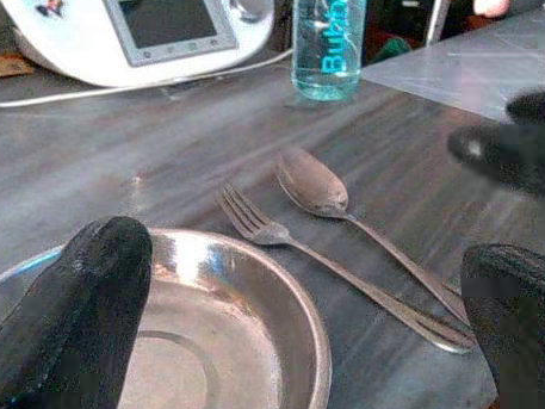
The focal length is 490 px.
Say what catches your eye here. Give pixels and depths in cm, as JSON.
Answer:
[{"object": "dish", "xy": [193, 352], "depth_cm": 22.5}, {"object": "white kitchen machine", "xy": [138, 6], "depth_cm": 49.7}]

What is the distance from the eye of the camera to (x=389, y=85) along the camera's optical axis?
1.826 feet

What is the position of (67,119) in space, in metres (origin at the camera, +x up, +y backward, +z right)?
(0.080, -0.455, -0.192)

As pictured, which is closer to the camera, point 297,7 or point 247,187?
point 247,187

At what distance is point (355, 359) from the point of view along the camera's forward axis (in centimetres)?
22.7

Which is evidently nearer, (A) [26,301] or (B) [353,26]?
(A) [26,301]

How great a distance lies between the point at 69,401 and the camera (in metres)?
0.064

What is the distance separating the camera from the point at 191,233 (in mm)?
254

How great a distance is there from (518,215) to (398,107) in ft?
0.641

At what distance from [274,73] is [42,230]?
1.136 feet

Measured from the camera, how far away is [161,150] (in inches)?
15.97

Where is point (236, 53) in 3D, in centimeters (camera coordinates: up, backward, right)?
(16.8, -54.0, -3.9)

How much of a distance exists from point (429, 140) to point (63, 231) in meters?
0.307

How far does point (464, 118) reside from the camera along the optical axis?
47.1 cm

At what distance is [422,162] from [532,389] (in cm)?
33.3

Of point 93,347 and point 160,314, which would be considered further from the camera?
point 160,314

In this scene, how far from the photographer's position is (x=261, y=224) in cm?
31.4

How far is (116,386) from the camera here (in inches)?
3.29
